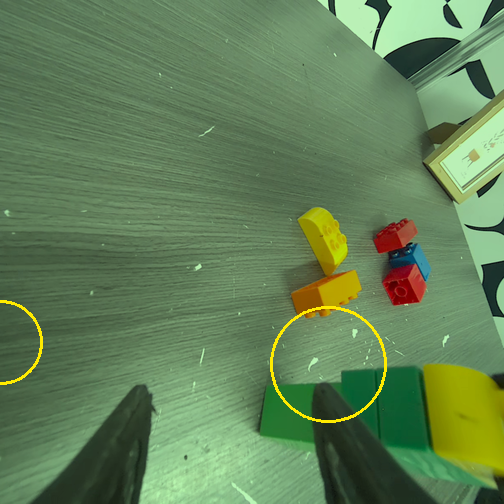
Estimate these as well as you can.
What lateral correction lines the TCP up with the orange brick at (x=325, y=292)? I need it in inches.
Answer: right 3.2 in
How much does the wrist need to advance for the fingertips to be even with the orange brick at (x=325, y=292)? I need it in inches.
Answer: about 5.0 in
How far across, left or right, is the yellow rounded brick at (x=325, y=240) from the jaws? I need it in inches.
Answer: right 3.8 in
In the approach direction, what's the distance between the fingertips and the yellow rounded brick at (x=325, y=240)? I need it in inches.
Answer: about 7.2 in
